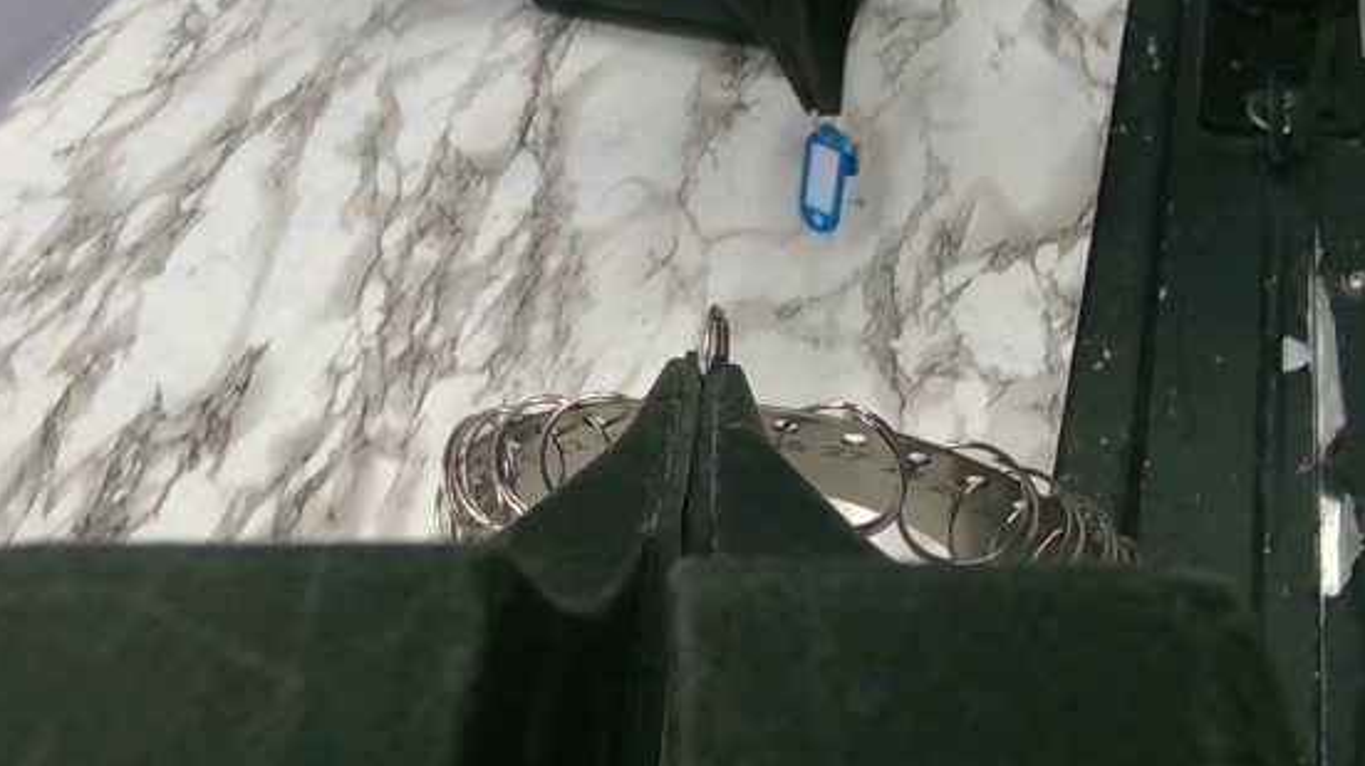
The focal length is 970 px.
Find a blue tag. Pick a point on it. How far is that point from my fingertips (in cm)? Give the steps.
Where the fingertips would meet: at (705, 389), depth ≈ 14.9 cm
Blue tag: at (831, 157), depth ≈ 41.3 cm
Ahead = object depth − fingertip depth = 41.3 − 14.9 = 26.4 cm
Right of the fingertips ≈ 4.2 cm
Down from the fingertips ≈ -6.5 cm
Distance = √(ahead² + right² + down²) = √(26.4² + 4.2² + (-6.5)²) = 27.5 cm
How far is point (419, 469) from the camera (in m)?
0.421
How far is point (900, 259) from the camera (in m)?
0.444
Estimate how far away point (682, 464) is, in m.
0.103
